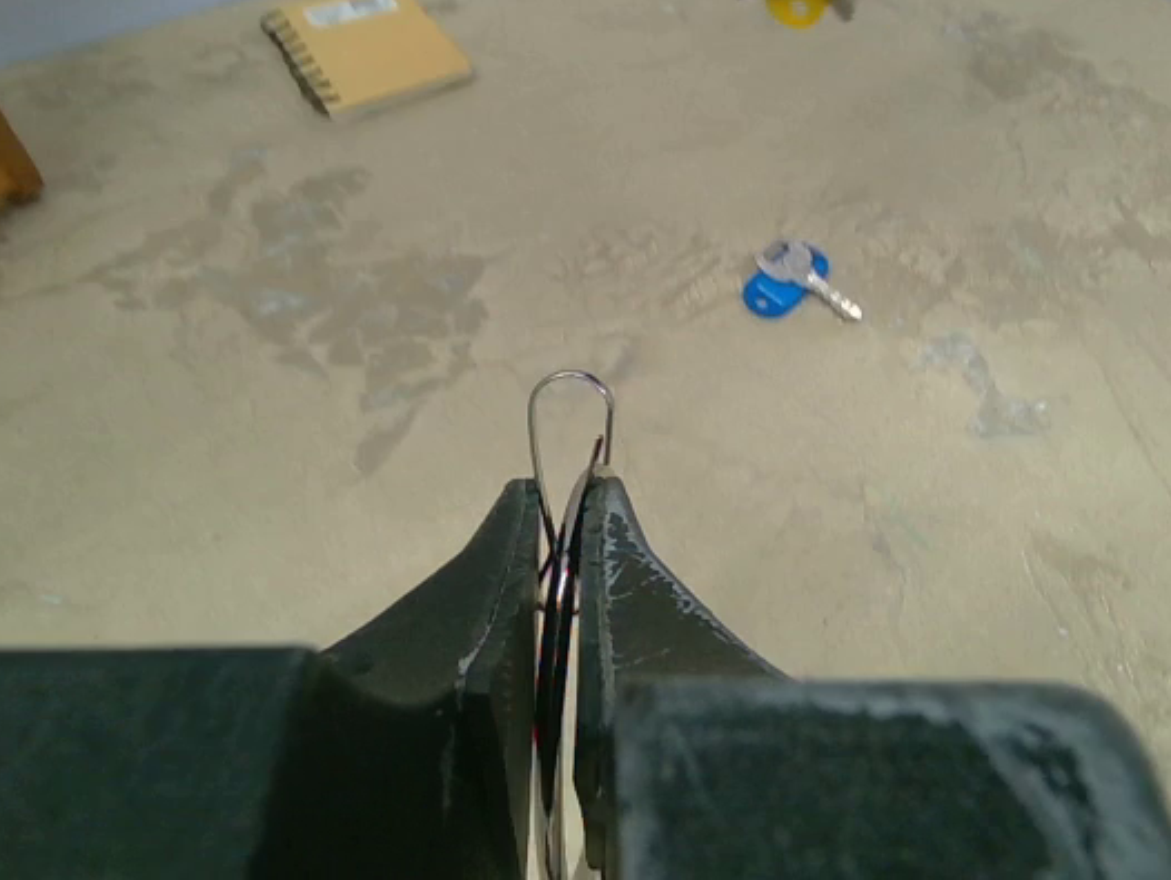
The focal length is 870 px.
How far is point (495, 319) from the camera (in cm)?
36.5
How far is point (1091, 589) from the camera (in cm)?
30.0
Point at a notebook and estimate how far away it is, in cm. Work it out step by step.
Location: (361, 50)
Opposite edges: (289, 65), (439, 29)
Apparent size = sqrt((439 - 289)^2 + (65 - 29)^2) = 154 px
Actual size: about 8.3 cm
Depth = focal length * actual size / apparent size = 870 * 8.3 / 154 = 46.9 cm
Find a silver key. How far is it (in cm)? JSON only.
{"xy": [786, 261], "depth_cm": 38.6}
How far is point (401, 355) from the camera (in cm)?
35.3
